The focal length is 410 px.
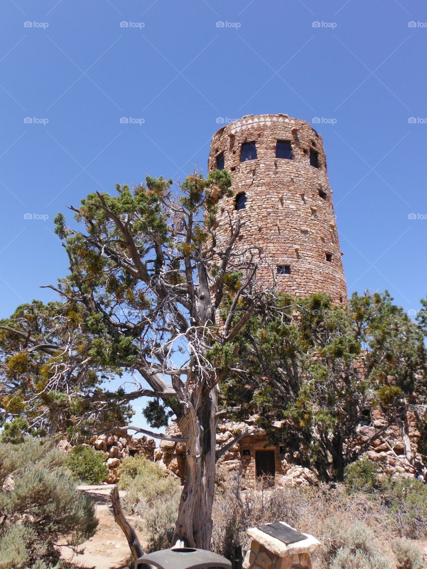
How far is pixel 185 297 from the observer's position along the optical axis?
26.1 feet

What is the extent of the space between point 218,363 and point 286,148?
1481cm

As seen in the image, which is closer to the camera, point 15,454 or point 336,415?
point 15,454

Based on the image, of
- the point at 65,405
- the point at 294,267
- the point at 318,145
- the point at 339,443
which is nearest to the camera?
the point at 65,405

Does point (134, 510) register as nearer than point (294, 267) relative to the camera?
Yes

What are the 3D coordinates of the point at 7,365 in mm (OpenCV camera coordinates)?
(-3747, 1470, 7455)

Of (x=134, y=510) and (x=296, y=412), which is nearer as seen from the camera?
(x=296, y=412)

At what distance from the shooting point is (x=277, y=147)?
18507 millimetres

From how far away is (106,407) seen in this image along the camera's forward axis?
6999 mm

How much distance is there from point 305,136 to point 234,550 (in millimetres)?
17241

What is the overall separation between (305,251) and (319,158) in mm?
5797

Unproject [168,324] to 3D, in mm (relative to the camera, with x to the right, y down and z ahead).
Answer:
(-827, 741, 7555)

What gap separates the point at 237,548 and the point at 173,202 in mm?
5947

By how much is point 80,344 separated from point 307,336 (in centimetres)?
567

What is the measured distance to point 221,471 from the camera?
13.3m

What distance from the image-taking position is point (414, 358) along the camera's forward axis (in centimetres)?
1021

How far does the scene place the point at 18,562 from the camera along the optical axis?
5.08 meters

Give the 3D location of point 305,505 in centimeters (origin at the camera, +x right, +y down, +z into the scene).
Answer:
(180, 434, 795)

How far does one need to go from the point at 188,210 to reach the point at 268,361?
4.43 metres

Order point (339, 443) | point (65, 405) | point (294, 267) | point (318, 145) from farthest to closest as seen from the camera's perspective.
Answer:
point (318, 145) > point (294, 267) > point (339, 443) > point (65, 405)

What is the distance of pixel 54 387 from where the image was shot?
267 inches

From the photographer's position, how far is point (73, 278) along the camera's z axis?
25.3 feet

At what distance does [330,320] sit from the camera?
1027 cm
